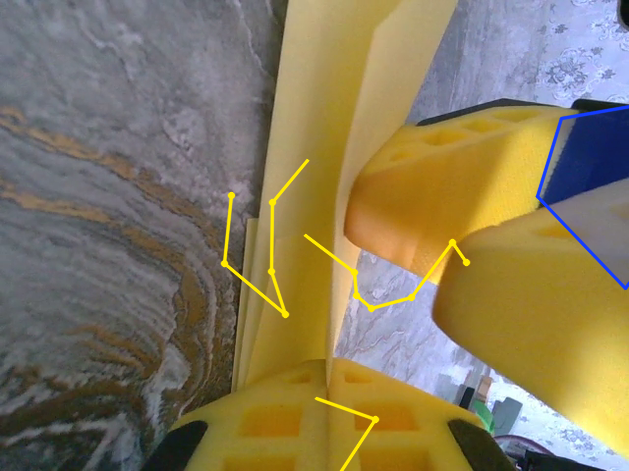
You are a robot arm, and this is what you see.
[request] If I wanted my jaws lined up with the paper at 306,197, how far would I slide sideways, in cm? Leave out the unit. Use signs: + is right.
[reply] -0.4
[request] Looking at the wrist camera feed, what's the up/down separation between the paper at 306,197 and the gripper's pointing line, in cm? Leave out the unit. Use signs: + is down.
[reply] -4.5
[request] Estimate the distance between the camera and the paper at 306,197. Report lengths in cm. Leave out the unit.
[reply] 7.7
